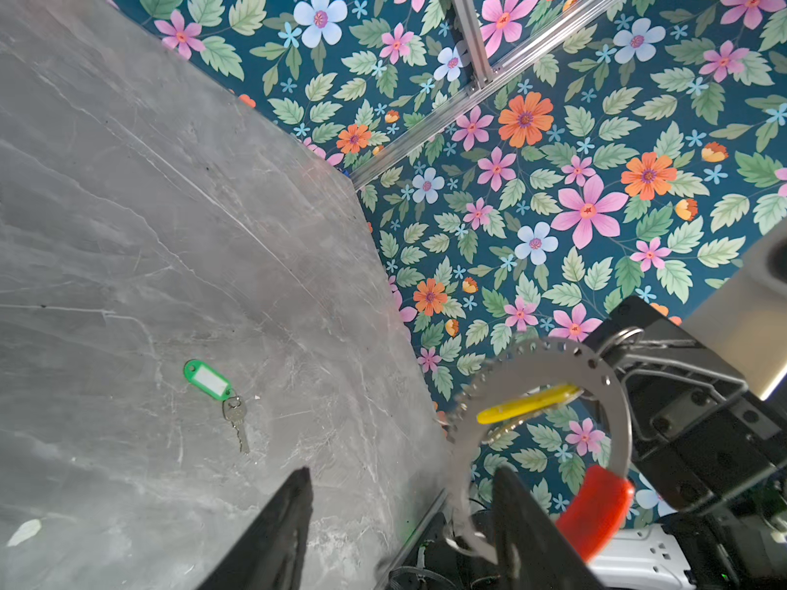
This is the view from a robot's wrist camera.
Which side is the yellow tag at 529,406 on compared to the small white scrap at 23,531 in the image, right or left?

Right.

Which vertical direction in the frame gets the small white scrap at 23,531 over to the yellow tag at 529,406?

Up.

